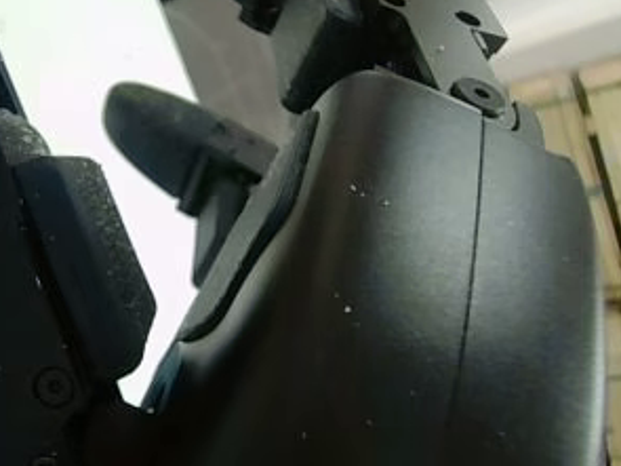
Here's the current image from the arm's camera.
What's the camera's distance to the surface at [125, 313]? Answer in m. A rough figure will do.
0.07
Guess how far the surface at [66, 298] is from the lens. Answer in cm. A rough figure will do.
7
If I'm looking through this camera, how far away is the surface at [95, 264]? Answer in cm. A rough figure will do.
7
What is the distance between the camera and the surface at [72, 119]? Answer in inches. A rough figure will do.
15
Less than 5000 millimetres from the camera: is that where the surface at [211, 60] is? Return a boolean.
True
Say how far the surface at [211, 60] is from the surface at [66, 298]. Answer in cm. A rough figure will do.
237
